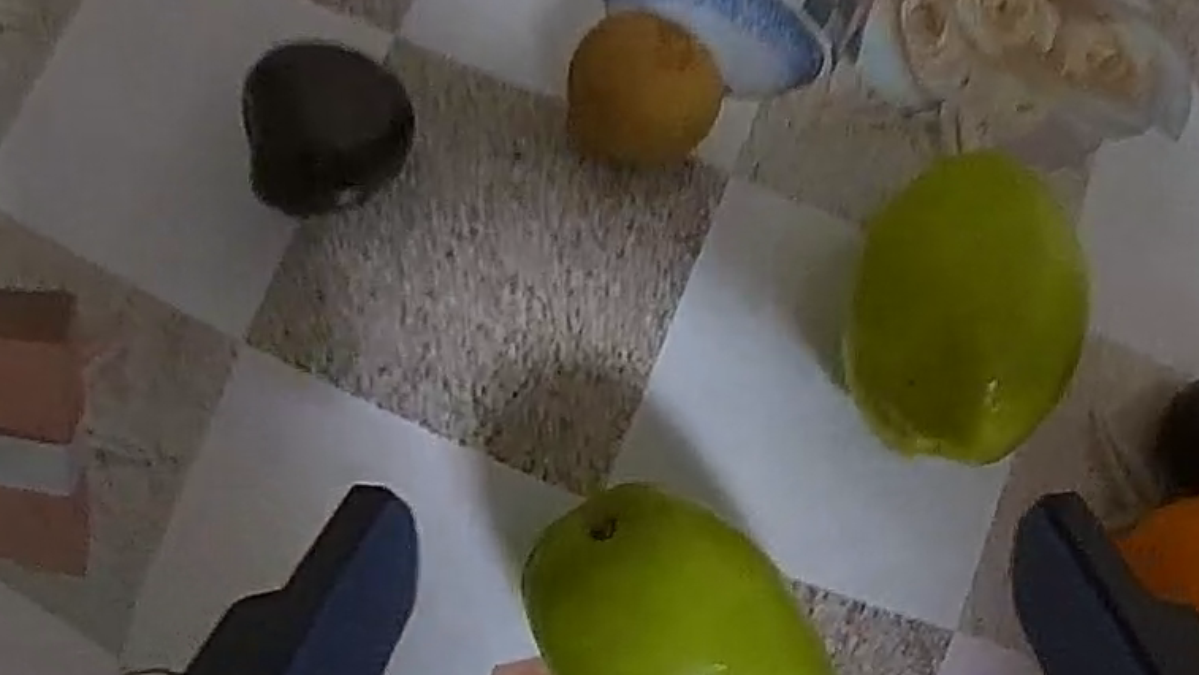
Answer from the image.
depth at the green mango - 0.120 m
the brown fruit span across - 0.025 m
the dark avocado z distance from camera - 0.142 m
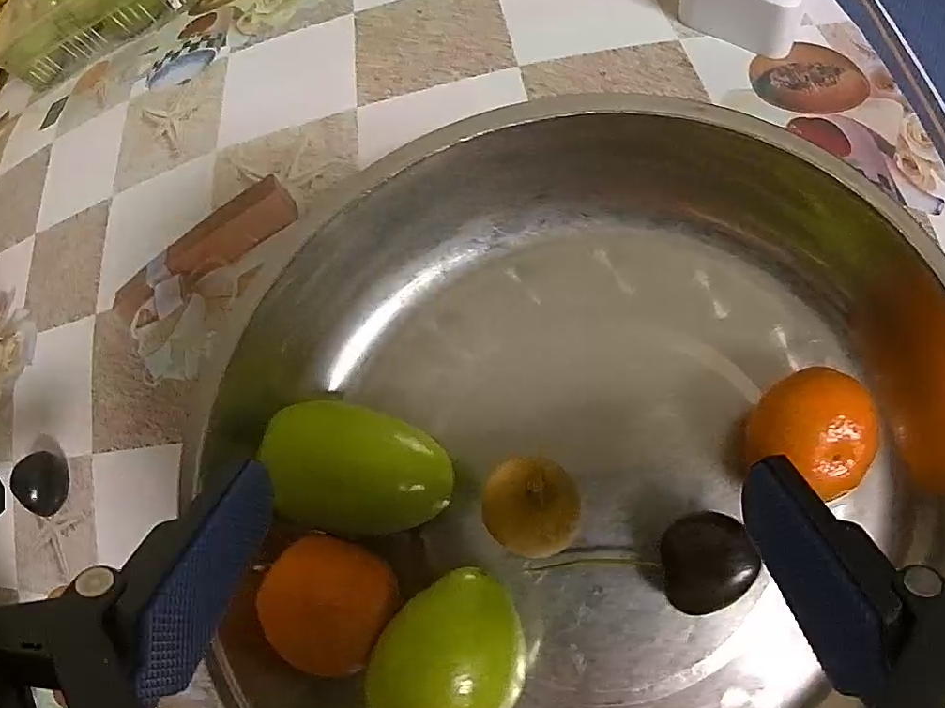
depth at the steel bowl - 0.173 m
the small yellow-brown fruit span across - 0.025 m
the dark plum z distance from camera - 0.125 m
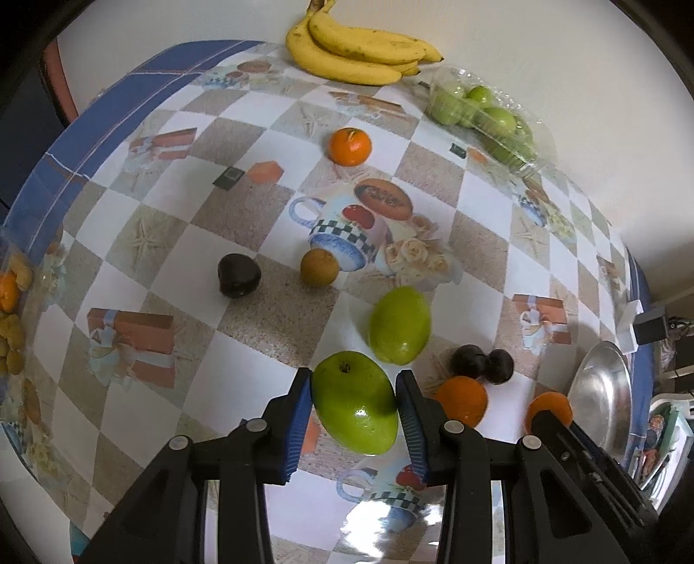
depth at the glossy green mango - 0.098 m
the glossy green mango span across - 0.033 m
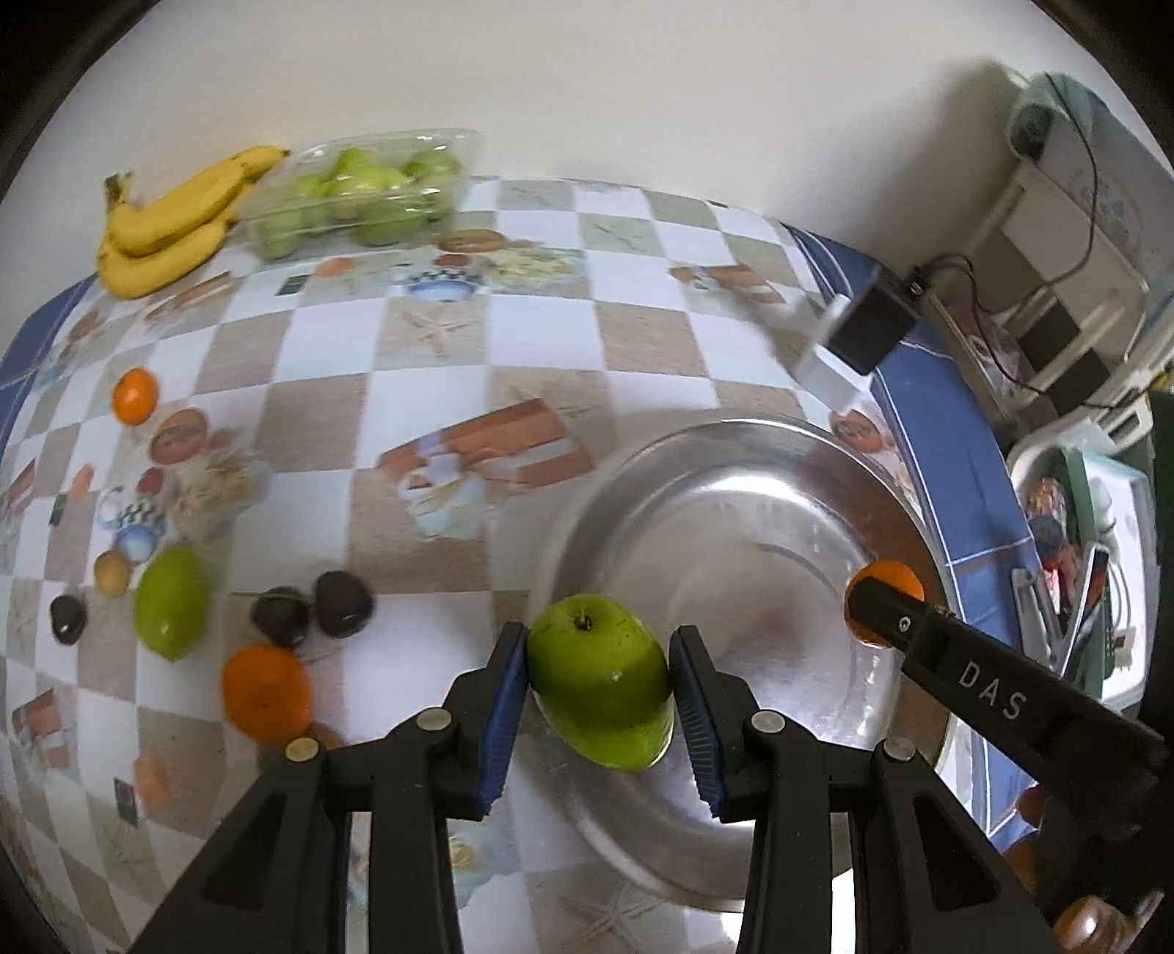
depth at the apple - 0.099 m
the apple span across - 0.034 m
